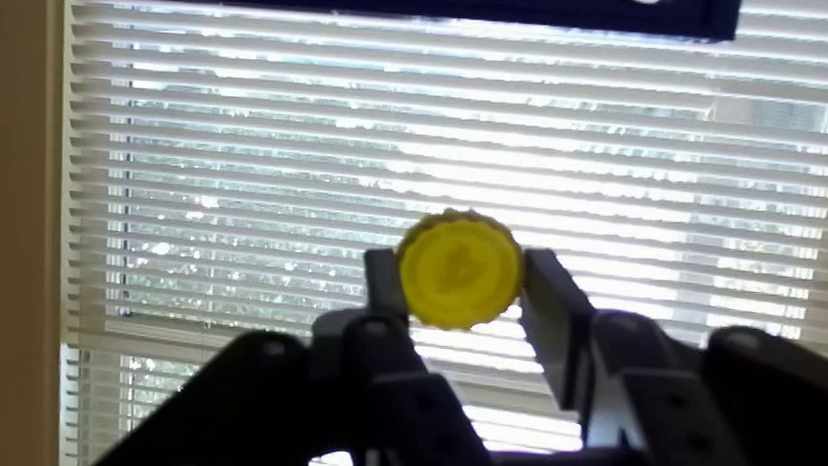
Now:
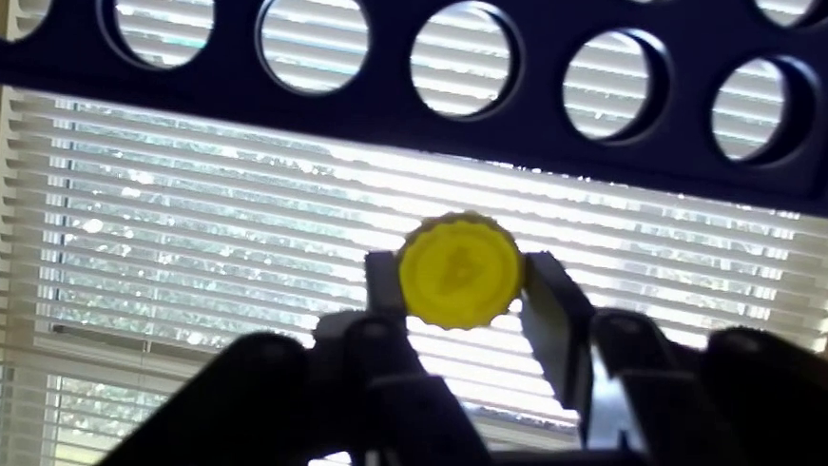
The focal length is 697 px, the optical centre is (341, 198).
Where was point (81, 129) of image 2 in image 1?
[135, 124]
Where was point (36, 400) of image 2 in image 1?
[111, 380]
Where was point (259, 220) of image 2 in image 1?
[303, 197]
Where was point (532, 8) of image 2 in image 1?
out of view
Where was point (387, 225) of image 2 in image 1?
[424, 193]
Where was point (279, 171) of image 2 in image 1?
[319, 149]
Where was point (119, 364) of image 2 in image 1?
[183, 343]
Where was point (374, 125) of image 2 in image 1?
out of view
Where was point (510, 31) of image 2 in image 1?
out of view
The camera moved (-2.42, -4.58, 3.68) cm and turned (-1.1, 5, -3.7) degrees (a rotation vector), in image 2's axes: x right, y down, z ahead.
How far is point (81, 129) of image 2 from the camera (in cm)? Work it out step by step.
Same point in image 1: (135, 124)
Lens distortion: small
With the camera's turn undone = (135, 124) rotated by (1.1, -5, 3.7) degrees = (72, 92)
Parallax in y = 92 - 129 = -37 px
Pixels from centre = 92 - 198 = -106 px
Depth = (focal length * move down - pixels from centre * move ahead) / parallax = (697 * (-4.58) - (-106) * 3.68) / (-37) = (-3192.26 - (-390.08)) / (-37) = -2802.18 / (-37) = 75.7 cm
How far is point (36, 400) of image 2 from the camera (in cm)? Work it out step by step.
Same point in image 1: (111, 380)
Lens distortion: small
With the camera's turn undone = (111, 380) rotated by (1.1, -5, 3.7) degrees = (31, 354)
Parallax in y = 354 - 400 = -46 px
Pixels from centre = 354 - 198 = 156 px
Depth = (focal length * move down - pixels from centre * move ahead) / parallax = (697 * (-4.58) - 156 * 3.68) / (-46) = (-3192.26 - 574.08) / (-46) = -3766.34 / (-46) = 81.9 cm
